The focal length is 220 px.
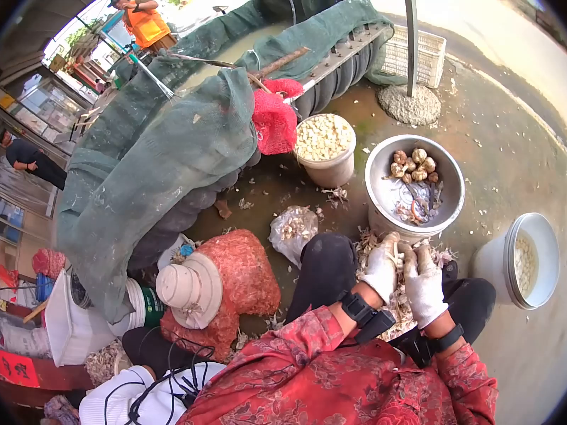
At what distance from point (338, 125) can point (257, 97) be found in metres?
0.433

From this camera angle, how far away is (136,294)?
0.768m

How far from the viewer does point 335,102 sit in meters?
1.301

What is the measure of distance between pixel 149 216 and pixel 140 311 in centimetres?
50.6

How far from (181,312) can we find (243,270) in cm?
30.6

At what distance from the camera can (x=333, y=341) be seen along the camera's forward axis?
0.305 meters

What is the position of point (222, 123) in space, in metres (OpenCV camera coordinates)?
(-0.159, -0.235, 0.525)

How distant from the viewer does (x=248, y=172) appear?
1252mm

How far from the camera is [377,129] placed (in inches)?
45.07

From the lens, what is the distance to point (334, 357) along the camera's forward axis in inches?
10.99

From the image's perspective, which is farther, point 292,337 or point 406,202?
point 406,202

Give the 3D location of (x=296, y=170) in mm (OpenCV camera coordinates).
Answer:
(73, -226, 1165)

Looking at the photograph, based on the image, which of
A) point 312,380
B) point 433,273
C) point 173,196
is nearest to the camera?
point 312,380

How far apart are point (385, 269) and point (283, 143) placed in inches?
18.95

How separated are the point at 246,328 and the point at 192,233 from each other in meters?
0.599

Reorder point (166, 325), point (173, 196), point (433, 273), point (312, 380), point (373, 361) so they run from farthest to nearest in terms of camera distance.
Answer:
point (166, 325), point (173, 196), point (433, 273), point (373, 361), point (312, 380)

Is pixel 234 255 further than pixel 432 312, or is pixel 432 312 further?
pixel 234 255

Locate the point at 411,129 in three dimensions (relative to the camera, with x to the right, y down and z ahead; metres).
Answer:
(0.778, -0.513, 1.097)

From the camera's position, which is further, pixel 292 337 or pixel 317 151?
pixel 317 151

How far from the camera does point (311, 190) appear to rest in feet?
3.590

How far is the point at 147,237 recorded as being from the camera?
2.286ft

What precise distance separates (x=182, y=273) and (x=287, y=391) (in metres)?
0.629

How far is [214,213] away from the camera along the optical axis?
1.178 m
